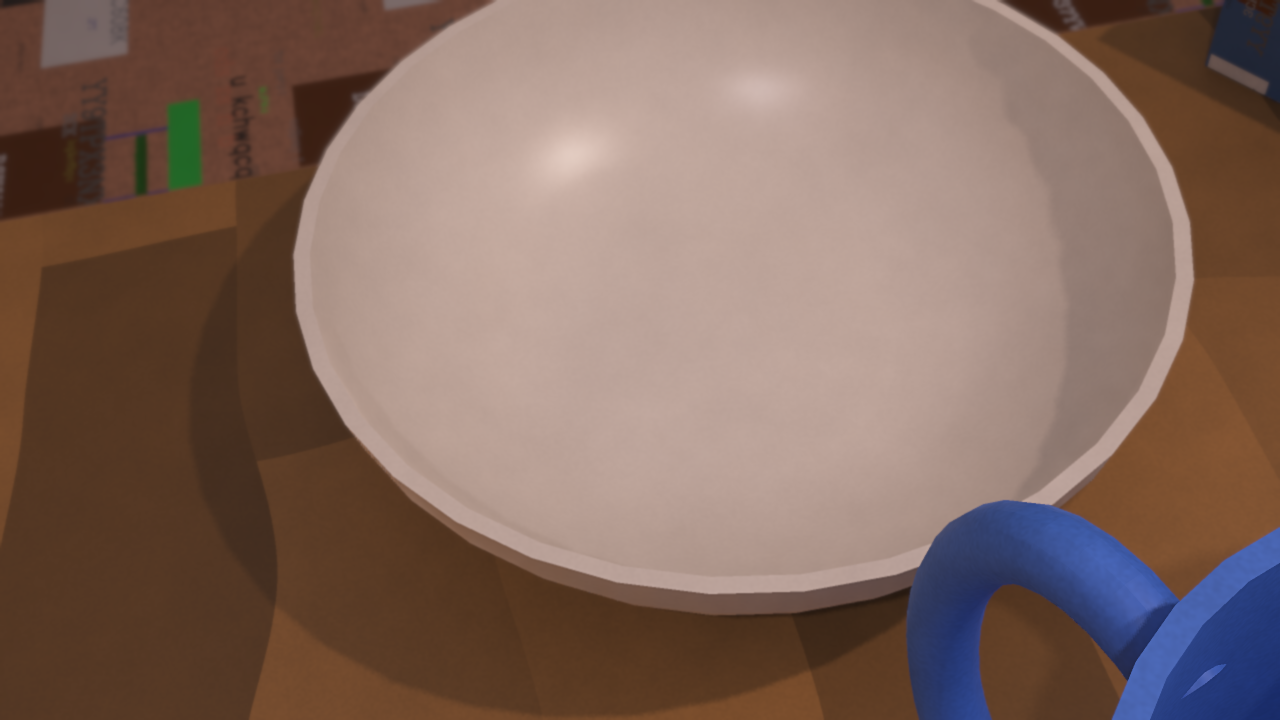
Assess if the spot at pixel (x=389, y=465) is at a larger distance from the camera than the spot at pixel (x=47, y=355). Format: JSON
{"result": false}
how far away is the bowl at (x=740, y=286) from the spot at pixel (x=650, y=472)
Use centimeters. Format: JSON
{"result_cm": 5.1}
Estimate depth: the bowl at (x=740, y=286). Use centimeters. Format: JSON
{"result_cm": 32.3}
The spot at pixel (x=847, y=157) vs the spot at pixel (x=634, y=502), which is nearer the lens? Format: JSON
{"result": "spot at pixel (x=634, y=502)"}
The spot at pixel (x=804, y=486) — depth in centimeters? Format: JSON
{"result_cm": 29.0}
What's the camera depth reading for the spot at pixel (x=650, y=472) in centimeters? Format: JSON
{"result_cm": 29.4}
